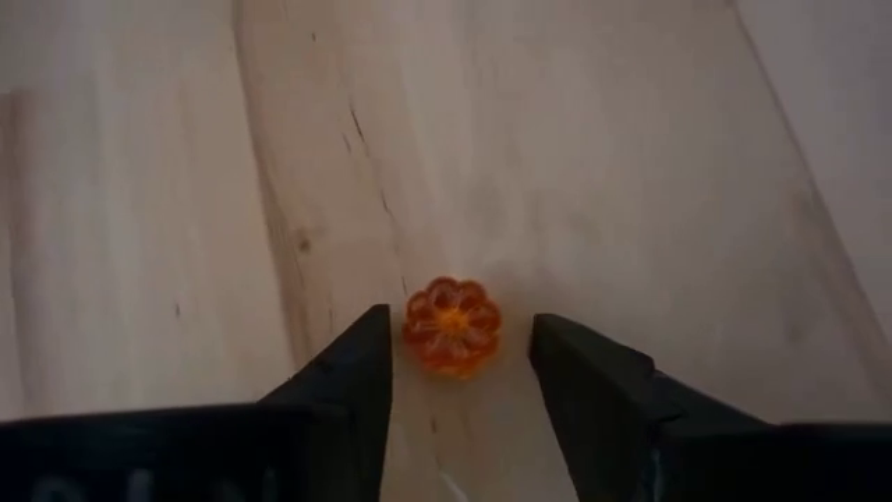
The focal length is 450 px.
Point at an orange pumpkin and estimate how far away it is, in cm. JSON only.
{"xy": [453, 318], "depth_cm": 10.5}
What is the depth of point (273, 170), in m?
0.12
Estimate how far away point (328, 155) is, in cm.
12.3
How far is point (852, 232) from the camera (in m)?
0.10
